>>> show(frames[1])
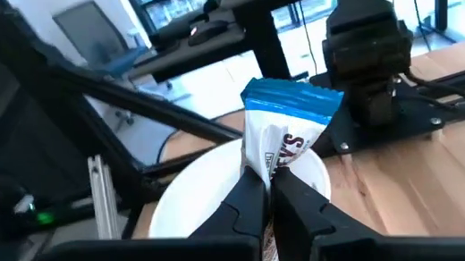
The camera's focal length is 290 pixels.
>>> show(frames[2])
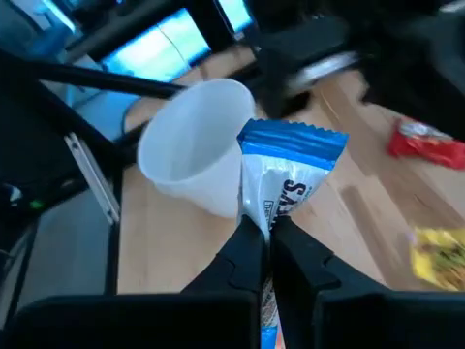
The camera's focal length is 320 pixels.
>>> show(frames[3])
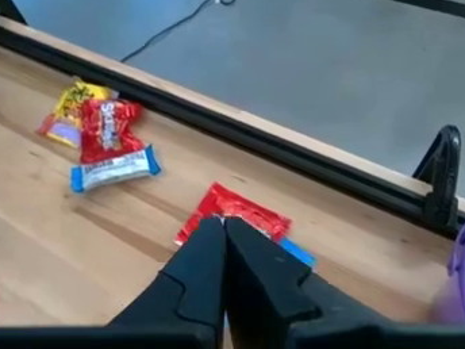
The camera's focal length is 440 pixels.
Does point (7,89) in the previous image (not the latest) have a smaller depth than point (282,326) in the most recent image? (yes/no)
No.
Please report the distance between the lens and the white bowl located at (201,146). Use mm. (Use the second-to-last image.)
428 millimeters.
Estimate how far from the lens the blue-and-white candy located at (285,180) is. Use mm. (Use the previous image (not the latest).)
93 millimeters.
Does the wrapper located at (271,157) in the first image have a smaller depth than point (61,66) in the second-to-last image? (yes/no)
Yes.
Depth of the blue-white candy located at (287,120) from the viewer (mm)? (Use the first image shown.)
91 millimeters.
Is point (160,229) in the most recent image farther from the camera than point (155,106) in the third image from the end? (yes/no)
Yes.
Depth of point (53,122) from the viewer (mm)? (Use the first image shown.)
376 millimeters.
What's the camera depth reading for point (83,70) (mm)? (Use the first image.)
353 millimeters.
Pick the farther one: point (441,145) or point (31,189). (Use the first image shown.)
Point (31,189).
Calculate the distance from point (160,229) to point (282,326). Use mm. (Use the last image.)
365 millimeters.
